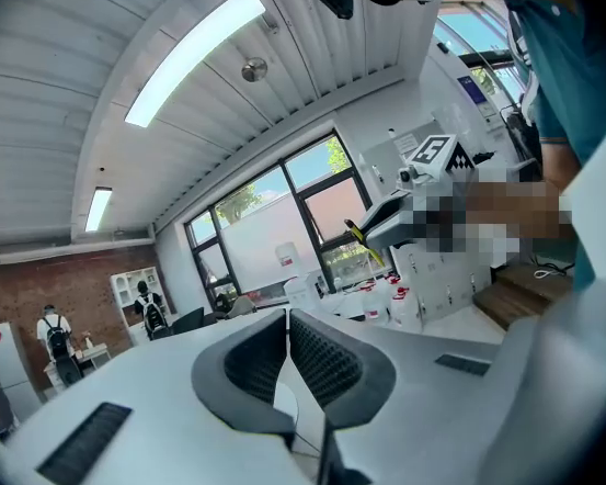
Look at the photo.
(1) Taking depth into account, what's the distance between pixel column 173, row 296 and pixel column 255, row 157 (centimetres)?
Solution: 403 cm
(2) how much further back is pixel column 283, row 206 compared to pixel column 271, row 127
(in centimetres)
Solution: 62 cm
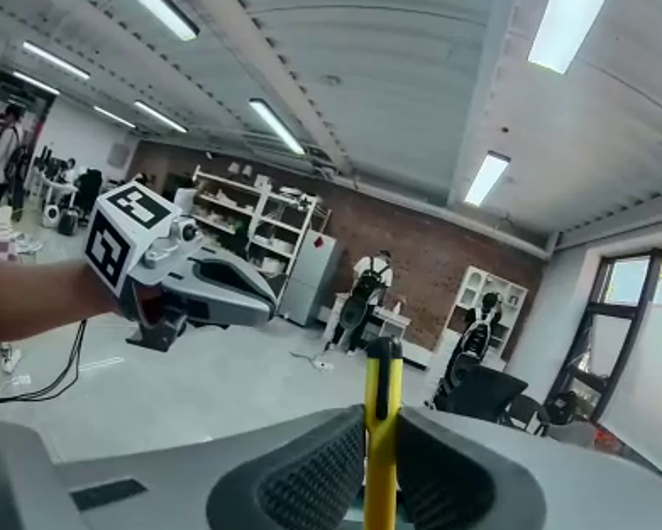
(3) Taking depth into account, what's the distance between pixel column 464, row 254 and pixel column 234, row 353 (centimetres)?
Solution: 394 cm
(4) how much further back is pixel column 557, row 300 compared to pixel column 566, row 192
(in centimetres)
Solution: 65 cm
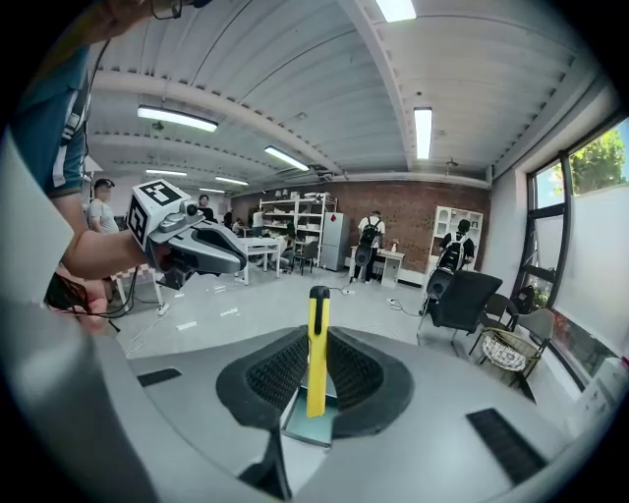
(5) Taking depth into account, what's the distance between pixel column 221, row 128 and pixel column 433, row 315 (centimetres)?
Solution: 465 cm
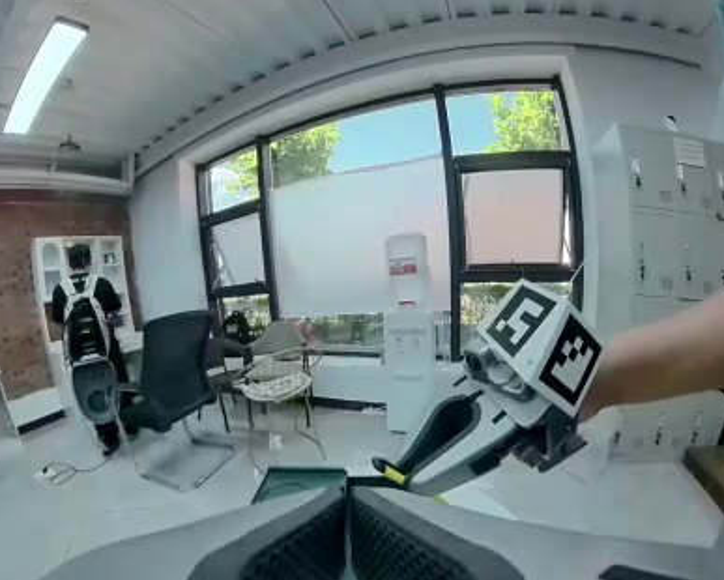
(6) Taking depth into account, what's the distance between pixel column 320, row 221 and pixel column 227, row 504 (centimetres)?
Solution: 249 cm
